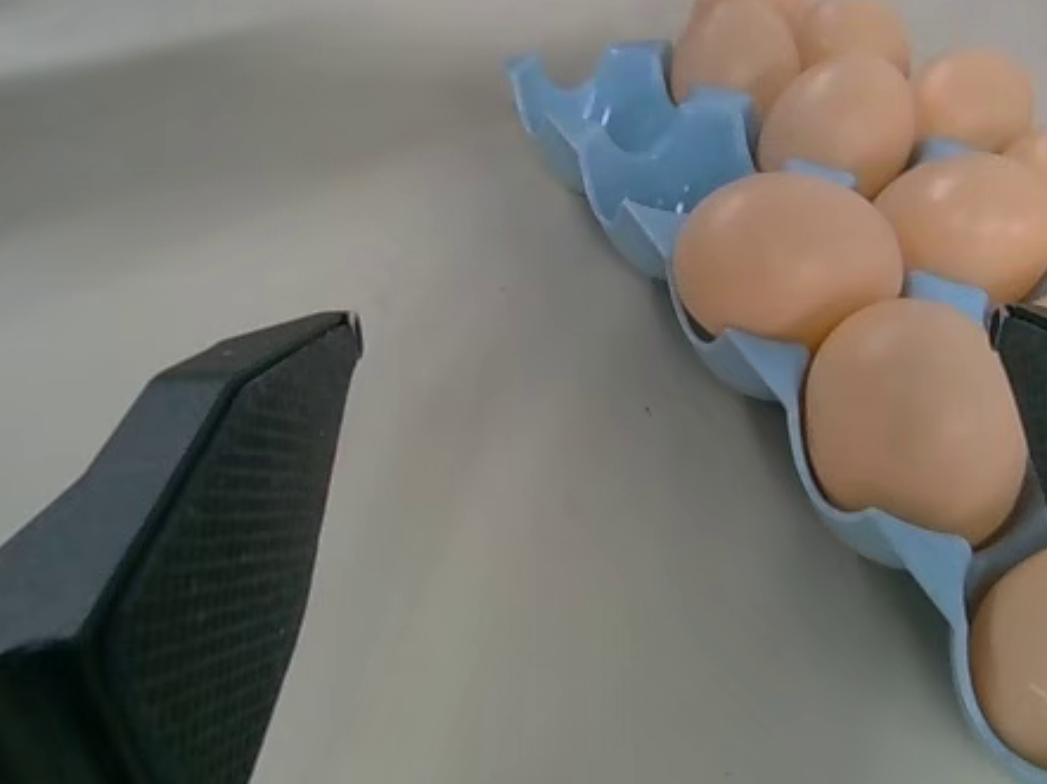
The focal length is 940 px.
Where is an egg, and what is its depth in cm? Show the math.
Pixel: (782, 252)
Opposite edges: (677, 242), (900, 274)
Span in the image = √((900 - 677)² + (274 - 242)²) = 225 px
Actual span ≈ 4.8 cm
Distance from the camera = focal length · actual span / span in the image = 940 · 4.8 / 225 = 20.1 cm
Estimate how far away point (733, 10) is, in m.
0.294
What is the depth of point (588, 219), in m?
0.270
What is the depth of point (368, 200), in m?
0.261
